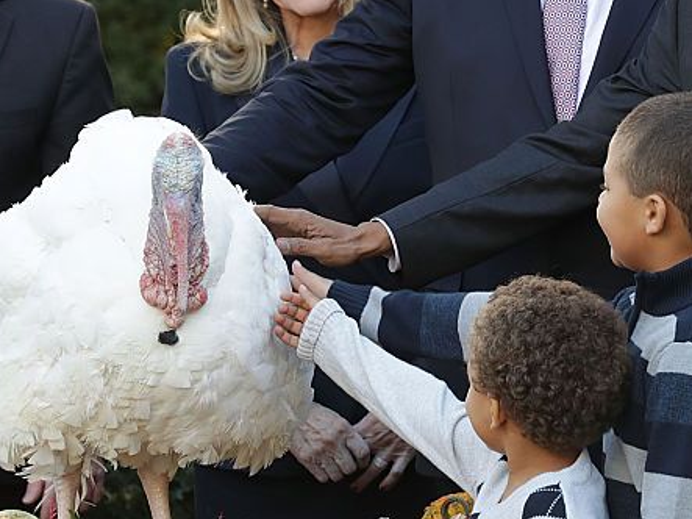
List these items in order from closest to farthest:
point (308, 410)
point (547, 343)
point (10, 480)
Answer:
point (547, 343) < point (308, 410) < point (10, 480)

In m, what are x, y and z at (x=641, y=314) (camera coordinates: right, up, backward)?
(0.46, -0.09, -6.55)

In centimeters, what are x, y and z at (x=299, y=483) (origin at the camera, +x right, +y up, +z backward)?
(-10, -46, -865)

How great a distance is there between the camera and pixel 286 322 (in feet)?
22.6

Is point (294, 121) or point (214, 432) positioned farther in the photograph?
point (294, 121)

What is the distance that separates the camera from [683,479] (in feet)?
20.1

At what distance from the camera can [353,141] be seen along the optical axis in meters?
8.50

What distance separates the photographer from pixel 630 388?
20.8 feet

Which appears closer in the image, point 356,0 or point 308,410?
point 308,410

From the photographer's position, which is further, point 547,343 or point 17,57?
point 17,57

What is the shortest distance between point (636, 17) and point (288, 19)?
1.52m

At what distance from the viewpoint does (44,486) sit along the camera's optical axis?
27.2 ft

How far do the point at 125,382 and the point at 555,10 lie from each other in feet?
6.05

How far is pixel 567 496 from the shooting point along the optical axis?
6244mm

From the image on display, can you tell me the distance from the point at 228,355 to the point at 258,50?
2.61 meters

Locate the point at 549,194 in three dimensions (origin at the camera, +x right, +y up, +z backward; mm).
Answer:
(365, 116, -7630)

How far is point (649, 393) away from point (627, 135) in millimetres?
441

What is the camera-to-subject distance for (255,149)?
26.4ft

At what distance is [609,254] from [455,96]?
48 cm

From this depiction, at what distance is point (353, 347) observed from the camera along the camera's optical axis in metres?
6.85

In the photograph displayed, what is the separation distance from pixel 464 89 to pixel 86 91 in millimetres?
1070

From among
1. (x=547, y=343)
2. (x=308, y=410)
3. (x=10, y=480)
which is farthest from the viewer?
(x=10, y=480)

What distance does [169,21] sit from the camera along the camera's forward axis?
17.7 m
